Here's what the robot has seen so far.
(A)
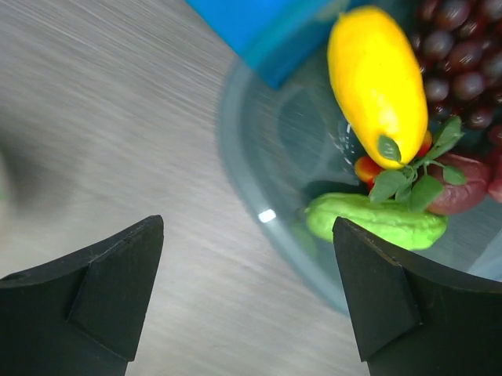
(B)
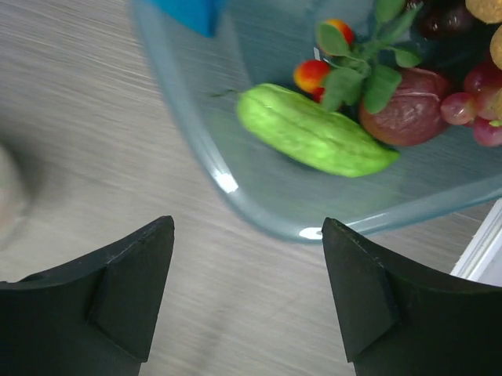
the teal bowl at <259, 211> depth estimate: 30.2 centimeters
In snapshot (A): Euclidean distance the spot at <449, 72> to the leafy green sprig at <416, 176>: 8.7 centimeters
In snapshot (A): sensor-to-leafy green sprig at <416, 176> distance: 23.7 centimeters
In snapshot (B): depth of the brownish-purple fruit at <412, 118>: 20.0 centimeters
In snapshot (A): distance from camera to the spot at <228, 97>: 27.6 centimeters
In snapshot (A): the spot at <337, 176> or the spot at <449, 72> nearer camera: The spot at <449, 72>
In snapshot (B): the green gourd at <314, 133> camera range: 22.3 centimeters
